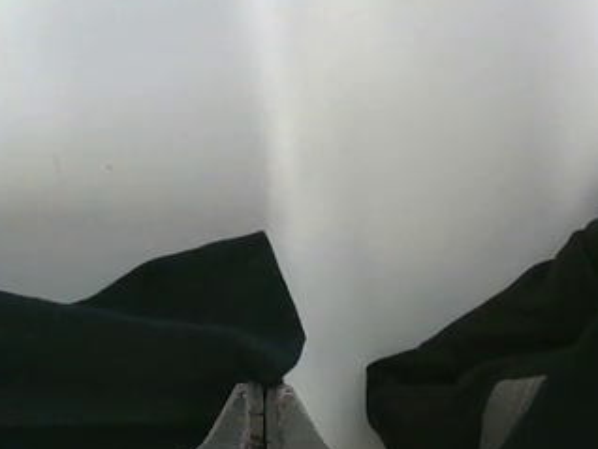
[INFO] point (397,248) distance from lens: 254 millimetres
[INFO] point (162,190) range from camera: 257 millimetres
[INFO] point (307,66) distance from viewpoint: 258 millimetres
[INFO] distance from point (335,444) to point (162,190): 107 millimetres
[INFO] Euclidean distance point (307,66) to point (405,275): 78 millimetres
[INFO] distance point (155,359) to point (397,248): 90 millimetres
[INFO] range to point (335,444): 251 millimetres
